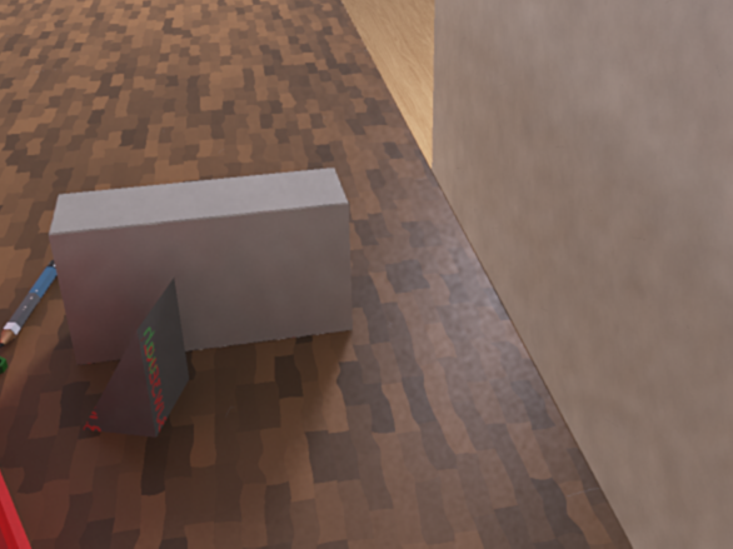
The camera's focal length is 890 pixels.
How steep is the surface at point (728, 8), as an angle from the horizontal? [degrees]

90 degrees

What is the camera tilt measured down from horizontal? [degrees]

31 degrees

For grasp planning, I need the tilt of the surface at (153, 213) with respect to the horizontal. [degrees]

0 degrees

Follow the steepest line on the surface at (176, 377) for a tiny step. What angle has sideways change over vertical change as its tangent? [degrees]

0 degrees

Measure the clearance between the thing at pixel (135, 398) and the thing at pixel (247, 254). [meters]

0.011 m

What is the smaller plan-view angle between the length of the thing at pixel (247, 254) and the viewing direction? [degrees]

80 degrees

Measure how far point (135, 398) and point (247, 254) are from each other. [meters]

0.093 m

